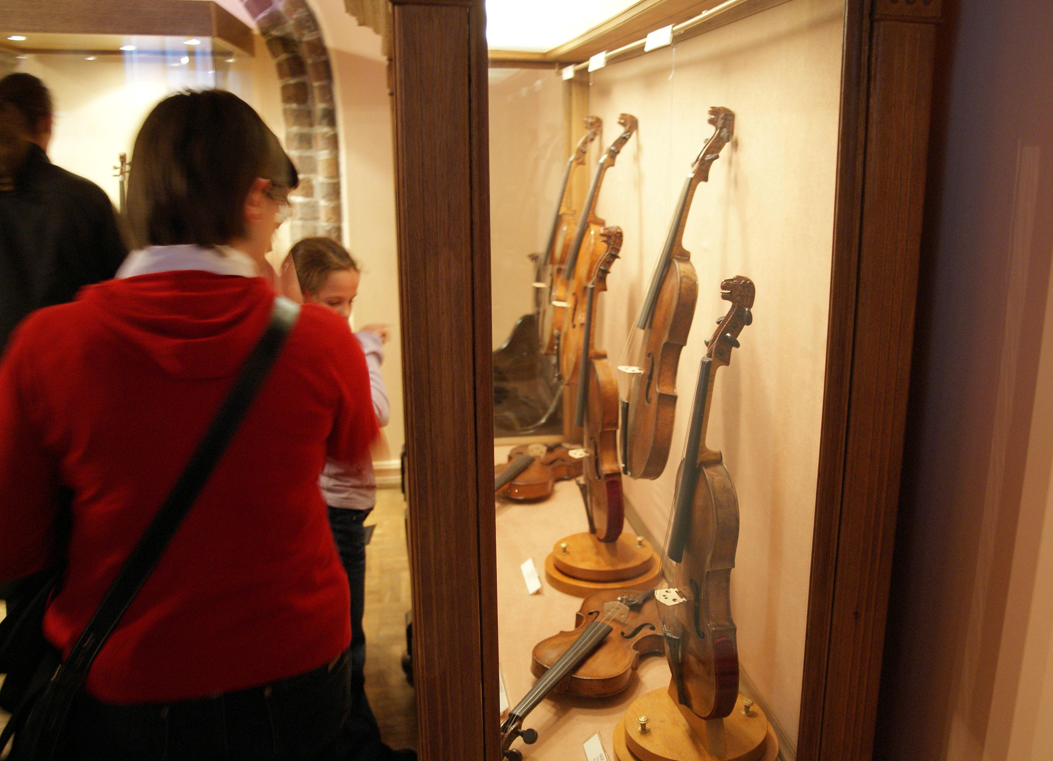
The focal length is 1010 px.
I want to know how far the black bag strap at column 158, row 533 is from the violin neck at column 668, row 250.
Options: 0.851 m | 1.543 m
0.851 m
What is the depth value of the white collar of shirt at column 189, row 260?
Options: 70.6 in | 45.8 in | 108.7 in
45.8 in
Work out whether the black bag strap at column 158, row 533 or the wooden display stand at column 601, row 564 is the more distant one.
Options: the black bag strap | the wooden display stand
the wooden display stand
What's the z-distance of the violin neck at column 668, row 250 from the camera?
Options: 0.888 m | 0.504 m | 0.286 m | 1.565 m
1.565 m
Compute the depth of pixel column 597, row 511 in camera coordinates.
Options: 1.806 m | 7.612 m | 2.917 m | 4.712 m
1.806 m
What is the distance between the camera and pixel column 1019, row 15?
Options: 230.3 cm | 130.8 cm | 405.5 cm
130.8 cm
